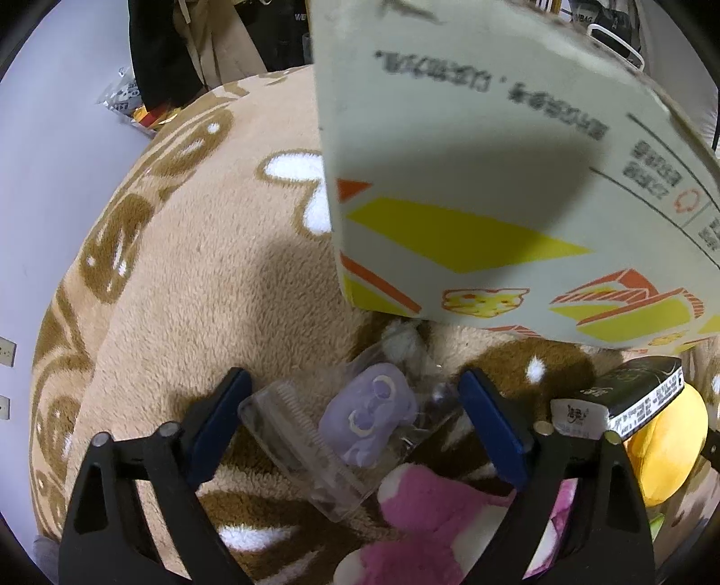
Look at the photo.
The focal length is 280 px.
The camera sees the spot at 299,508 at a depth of 3 inches.
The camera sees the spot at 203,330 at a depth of 5 inches.
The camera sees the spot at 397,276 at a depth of 3 inches.
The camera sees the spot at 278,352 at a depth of 4 inches.
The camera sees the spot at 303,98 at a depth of 8 inches.
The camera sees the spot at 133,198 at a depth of 7 inches.
